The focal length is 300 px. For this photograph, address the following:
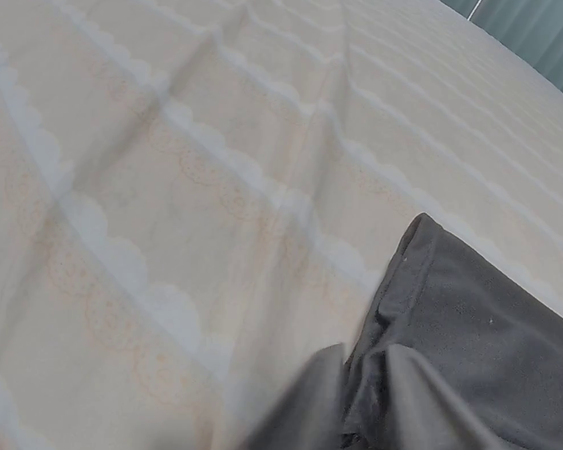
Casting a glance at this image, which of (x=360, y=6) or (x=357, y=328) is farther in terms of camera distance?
(x=360, y=6)

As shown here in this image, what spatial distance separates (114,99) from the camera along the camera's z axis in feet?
0.55

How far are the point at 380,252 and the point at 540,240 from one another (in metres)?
0.17

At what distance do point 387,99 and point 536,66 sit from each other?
57.72 inches

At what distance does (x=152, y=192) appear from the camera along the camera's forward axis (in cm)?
14.4

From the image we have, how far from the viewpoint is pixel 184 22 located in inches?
9.37

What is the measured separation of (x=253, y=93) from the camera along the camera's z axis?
0.20m

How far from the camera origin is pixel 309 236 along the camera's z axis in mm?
146

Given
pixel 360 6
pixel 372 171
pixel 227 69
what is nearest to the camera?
pixel 372 171

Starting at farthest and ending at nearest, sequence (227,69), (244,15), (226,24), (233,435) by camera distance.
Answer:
(244,15), (226,24), (227,69), (233,435)

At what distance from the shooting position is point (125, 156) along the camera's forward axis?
150 millimetres

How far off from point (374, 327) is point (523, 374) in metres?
0.09

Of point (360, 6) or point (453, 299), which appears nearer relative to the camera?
point (453, 299)

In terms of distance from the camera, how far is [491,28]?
3.326 ft

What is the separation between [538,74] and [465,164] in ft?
3.28

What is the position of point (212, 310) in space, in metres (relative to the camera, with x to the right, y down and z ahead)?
(-0.028, 0.034, 0.120)

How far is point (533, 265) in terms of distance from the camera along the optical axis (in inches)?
6.67

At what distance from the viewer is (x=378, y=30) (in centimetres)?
35.9

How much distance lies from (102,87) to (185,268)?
13.3 cm

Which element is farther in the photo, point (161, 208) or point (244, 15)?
point (244, 15)

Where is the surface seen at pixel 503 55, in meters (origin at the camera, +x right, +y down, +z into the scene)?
(0.639, -0.516, 0.638)

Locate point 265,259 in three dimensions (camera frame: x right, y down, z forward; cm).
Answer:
(-0.7, 1.5, 13.6)

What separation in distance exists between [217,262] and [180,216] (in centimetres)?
2.9
